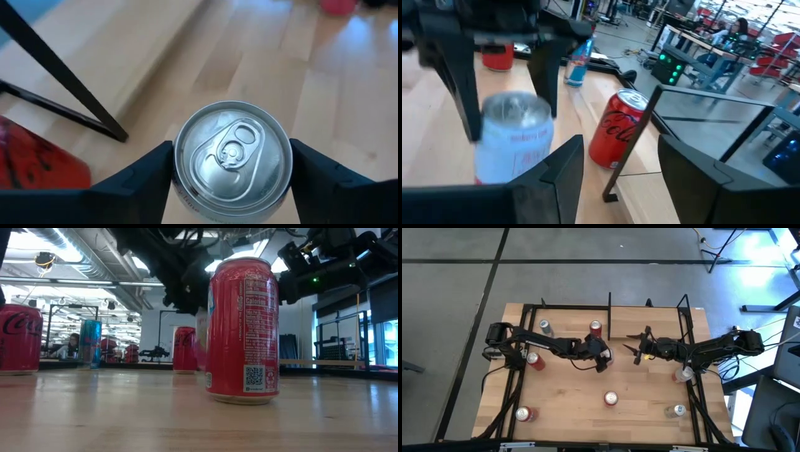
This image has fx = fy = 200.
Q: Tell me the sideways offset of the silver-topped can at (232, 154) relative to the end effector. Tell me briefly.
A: Around 0.4 cm to the right.
